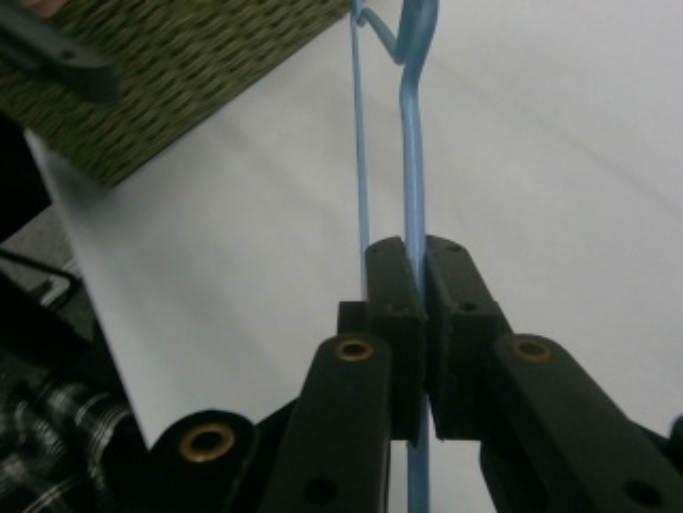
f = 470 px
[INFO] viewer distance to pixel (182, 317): 30.3 cm
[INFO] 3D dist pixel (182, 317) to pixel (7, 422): 19.8 cm
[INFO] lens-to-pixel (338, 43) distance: 37.1 cm
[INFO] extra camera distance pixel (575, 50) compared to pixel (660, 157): 5.1 cm
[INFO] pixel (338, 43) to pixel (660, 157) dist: 24.7 cm
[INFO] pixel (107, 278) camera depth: 33.9 cm
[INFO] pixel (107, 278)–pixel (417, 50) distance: 29.3 cm
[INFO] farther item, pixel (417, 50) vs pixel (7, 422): pixel (7, 422)
